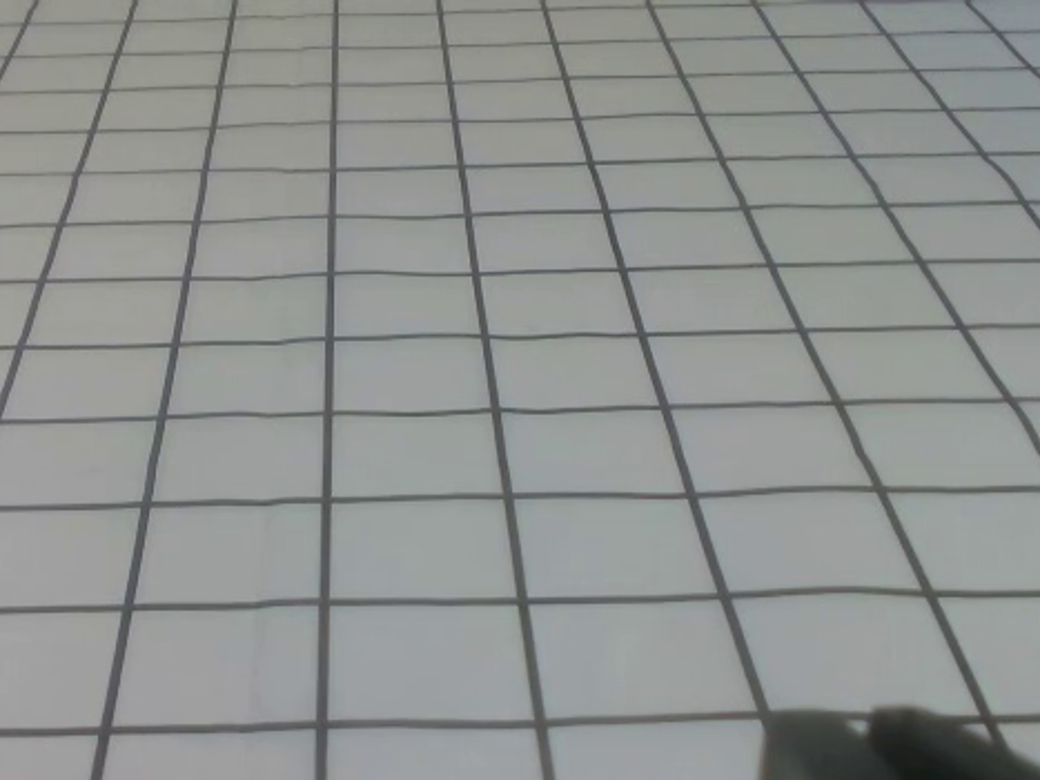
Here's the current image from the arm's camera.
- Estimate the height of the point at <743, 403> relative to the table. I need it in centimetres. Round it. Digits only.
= 0
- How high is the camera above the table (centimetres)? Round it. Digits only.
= 22
